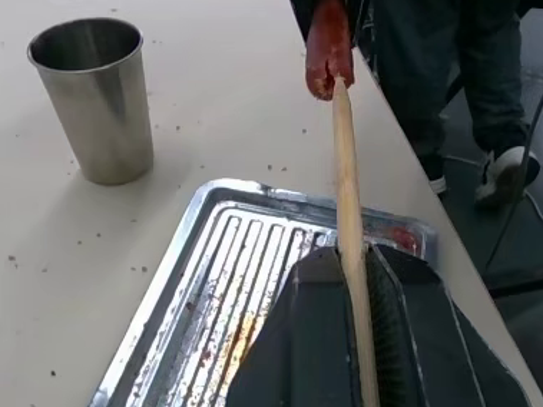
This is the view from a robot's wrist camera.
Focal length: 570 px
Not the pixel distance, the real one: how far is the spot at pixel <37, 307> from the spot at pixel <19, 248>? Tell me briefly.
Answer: Somewhere around 1.9 inches.
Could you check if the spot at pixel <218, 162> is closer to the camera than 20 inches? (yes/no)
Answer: yes
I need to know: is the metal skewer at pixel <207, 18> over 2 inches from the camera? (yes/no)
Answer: No metal skewer in view, so I can't say.
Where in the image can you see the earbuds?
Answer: I can't tell, because I don't see any earbuds.
